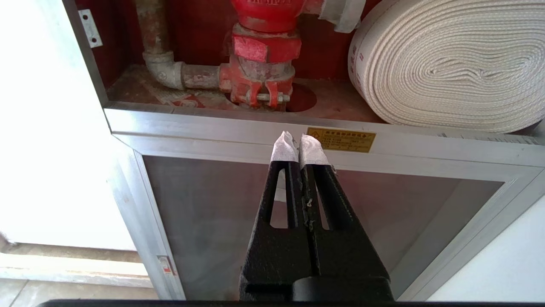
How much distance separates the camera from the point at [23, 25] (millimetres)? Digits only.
501
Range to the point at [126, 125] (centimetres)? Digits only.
36.8
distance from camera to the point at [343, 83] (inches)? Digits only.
19.0
